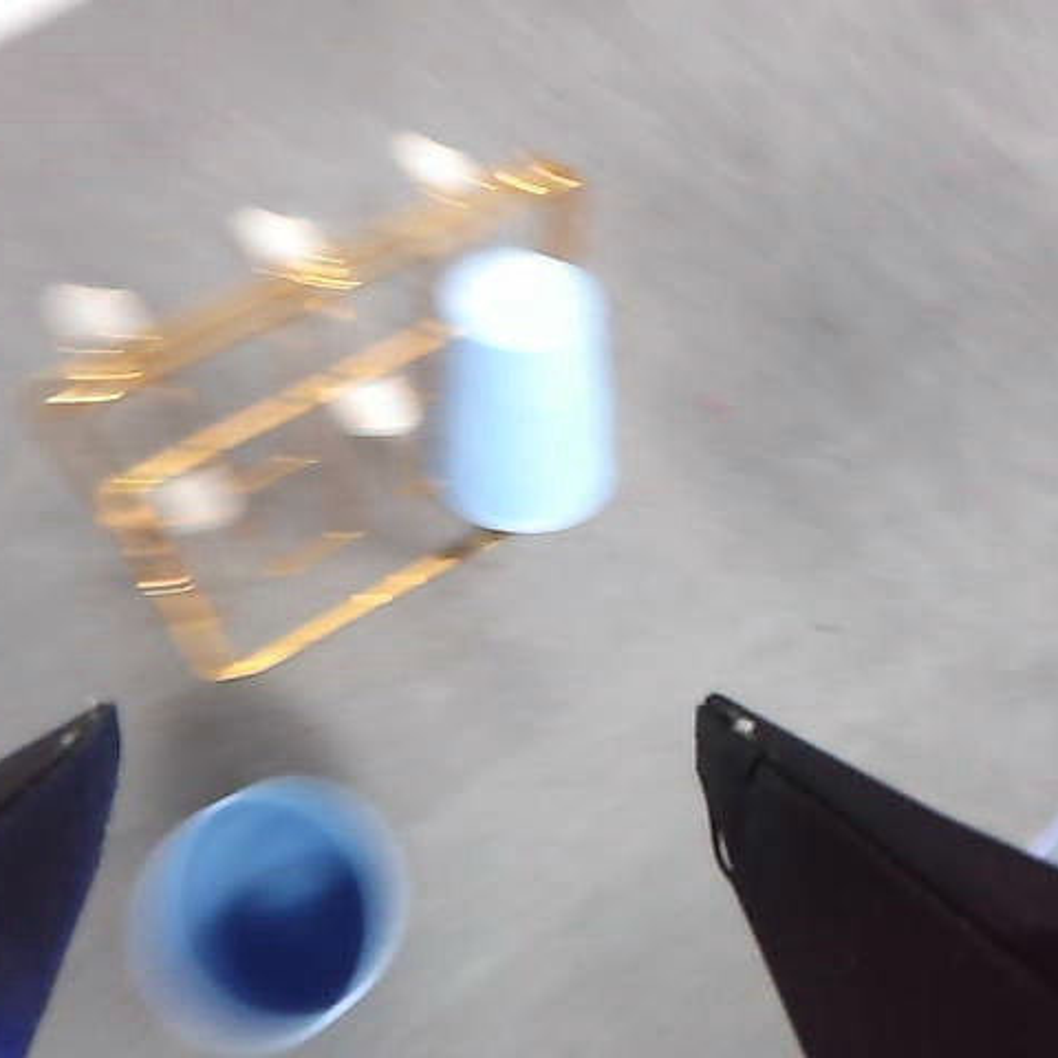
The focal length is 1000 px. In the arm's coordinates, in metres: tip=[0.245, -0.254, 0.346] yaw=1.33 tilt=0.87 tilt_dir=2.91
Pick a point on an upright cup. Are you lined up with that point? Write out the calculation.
Upright cup: pixel (272, 909)
Spot straight below the gripper: (428, 986)
Offset right in the image ≈ -0.062 m
Offset up in the image ≈ 0.025 m
Image right, in the arm's axes = (cos(yaw), sin(yaw)) = (cos(1.33), sin(1.33)) = (0.238, 0.971)
Image up, in the arm's axes = (-sin(yaw), cos(yaw)) = (-0.971, 0.238)
Move = offset right · image right + offset up · image up = -0.062 · (0.238, 0.971) + 0.025 · (-0.971, 0.238) = (-0.039, -0.054) m
Target = tip + move = (0.245, -0.254) + (-0.039, -0.054) = (0.206, -0.308) m
Distance to move = √((-0.039)² + (-0.054)²) = 0.067 m
Lined up (within 0.02 m)? 0.067 ≥ 0.02, so no
